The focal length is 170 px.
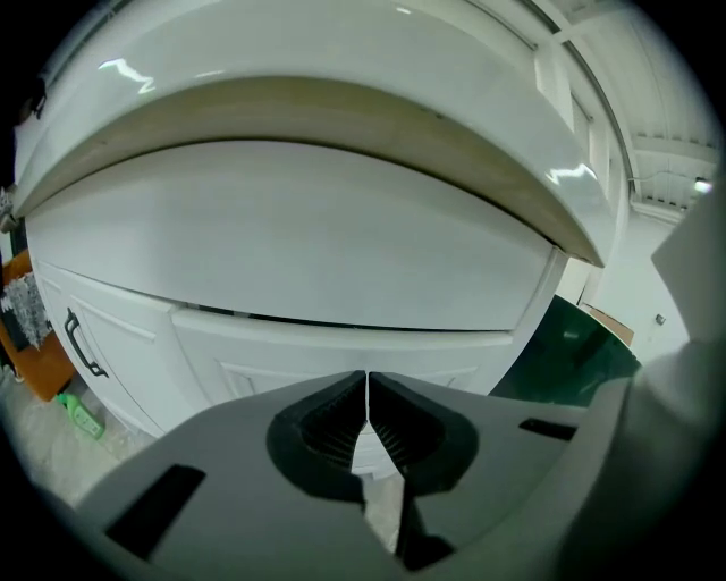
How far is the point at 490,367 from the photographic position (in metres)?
0.15

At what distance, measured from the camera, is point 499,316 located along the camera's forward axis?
0.13 meters

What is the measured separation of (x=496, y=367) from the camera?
15.6cm
